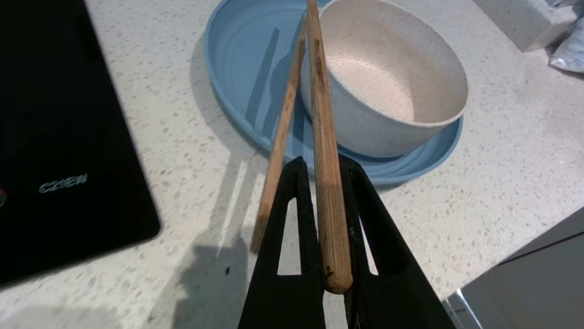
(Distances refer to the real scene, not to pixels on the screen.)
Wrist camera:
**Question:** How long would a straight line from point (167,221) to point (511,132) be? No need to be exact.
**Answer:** ~12 in

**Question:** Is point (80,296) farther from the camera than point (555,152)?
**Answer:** No

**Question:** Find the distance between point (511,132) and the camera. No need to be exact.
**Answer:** ~13 in

